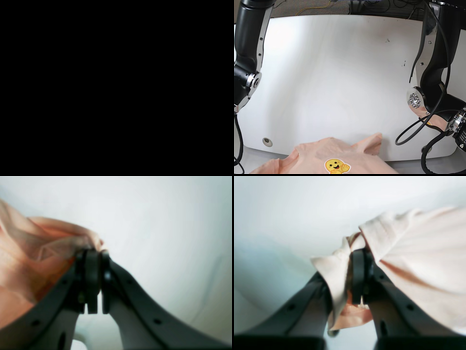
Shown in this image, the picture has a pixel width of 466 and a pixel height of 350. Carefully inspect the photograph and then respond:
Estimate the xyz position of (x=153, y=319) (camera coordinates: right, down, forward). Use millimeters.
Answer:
(14, 22, 61)

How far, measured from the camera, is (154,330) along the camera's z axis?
0.055m

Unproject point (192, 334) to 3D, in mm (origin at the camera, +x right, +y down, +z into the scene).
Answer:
(26, 25, 56)

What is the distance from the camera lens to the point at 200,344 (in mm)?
52

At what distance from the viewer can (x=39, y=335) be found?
49mm

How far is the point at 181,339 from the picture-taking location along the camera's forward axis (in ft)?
0.173

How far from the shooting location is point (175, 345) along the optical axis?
0.050 meters

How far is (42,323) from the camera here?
55 millimetres

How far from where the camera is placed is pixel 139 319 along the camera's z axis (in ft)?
0.201

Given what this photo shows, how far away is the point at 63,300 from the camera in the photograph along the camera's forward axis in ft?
0.227

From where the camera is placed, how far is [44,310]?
0.202ft
